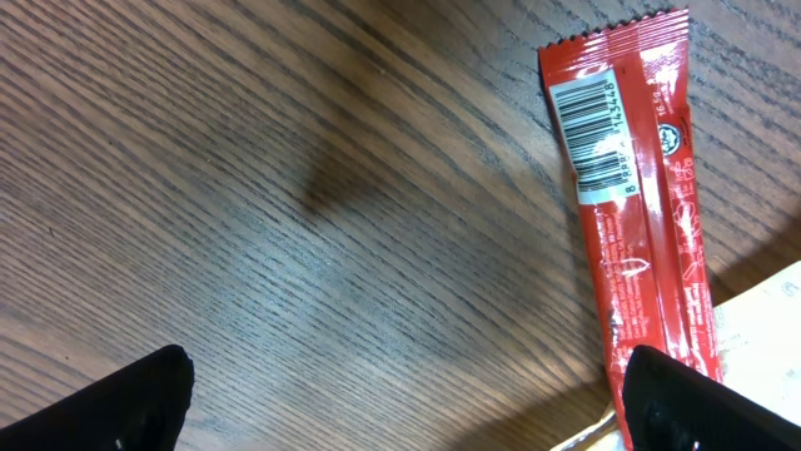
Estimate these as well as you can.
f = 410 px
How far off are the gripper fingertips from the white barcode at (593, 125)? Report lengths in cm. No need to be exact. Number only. 8
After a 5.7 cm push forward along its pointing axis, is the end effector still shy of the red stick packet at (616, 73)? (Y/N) N
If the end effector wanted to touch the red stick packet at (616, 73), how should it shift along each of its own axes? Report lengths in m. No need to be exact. 0.05 to the right, 0.06 up and 0.04 forward
